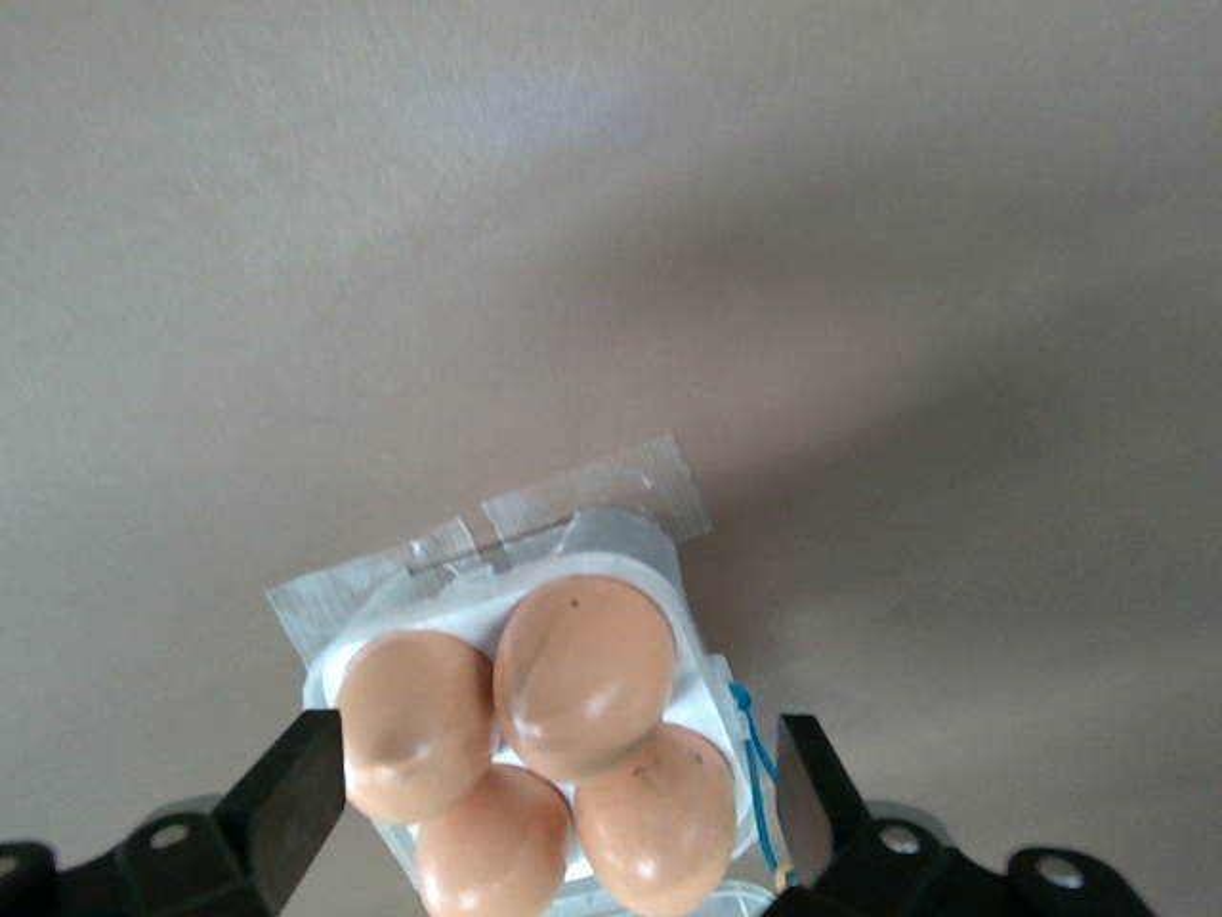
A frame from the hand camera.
- Does the brown egg near (583, 673) surpass 20 millimeters in width?
- yes
- What distance separates the brown egg near (583, 673) from the camera? Reply in plain English.
- Its depth is about 159 millimeters.
